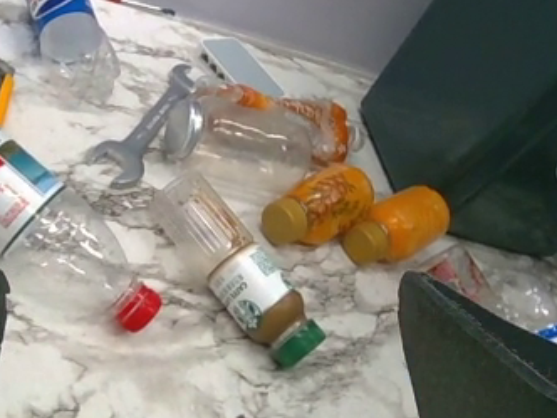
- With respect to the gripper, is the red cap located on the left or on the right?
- left
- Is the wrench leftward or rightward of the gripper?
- left
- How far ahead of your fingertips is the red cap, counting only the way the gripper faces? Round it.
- approx. 6 inches
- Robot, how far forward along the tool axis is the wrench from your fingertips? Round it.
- approx. 13 inches
